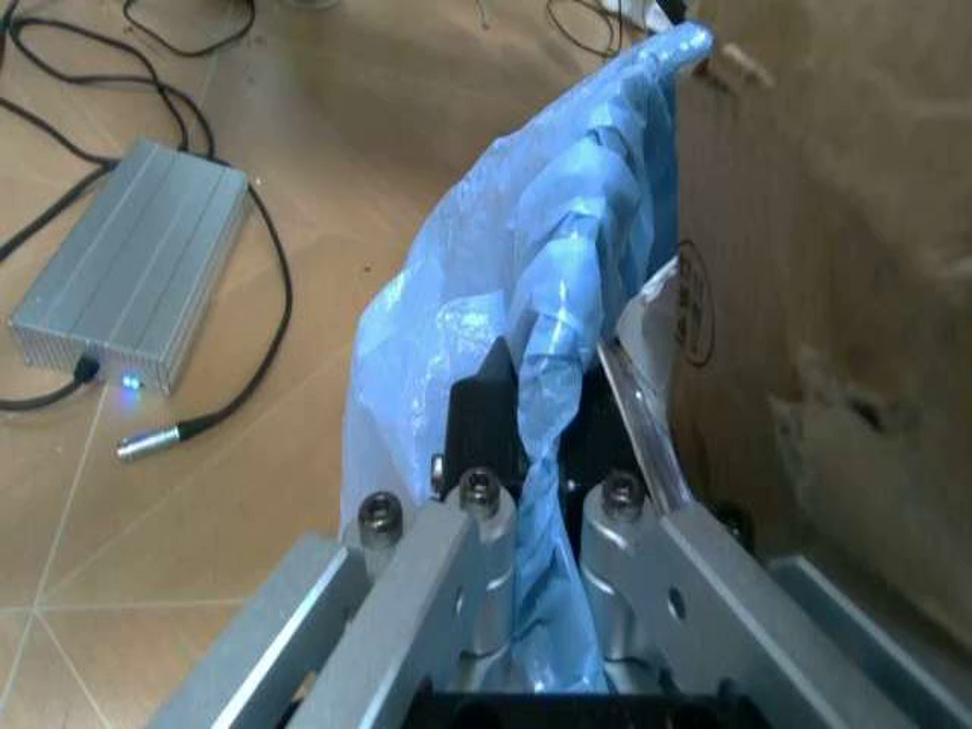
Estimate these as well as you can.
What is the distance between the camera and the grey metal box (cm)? approximately 51.1 cm
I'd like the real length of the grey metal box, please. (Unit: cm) approximately 24.2 cm
